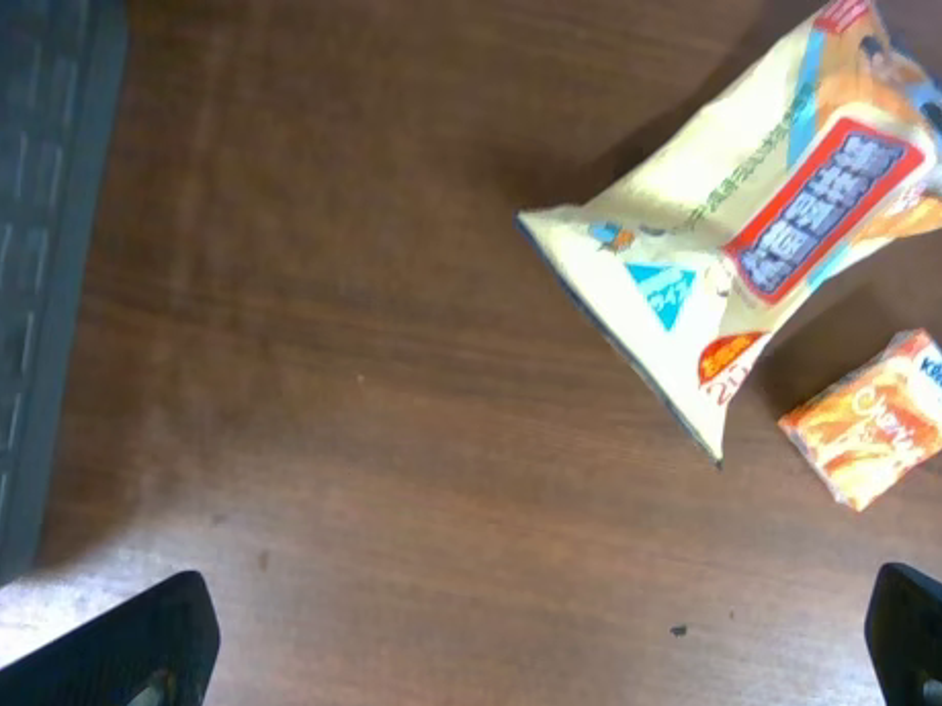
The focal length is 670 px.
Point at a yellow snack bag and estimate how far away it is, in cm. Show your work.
Location: (834, 160)
Edges: (613, 342), (927, 76)
Apparent span = √((927 - 613)² + (342 - 76)²) = 412 px
Actual span ≈ 18.2 cm
Distance from the camera = focal length · actual span / apparent span = 670 · 18.2 / 412 = 29.6 cm
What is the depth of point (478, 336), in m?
0.33
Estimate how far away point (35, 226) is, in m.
0.28
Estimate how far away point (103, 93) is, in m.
0.31
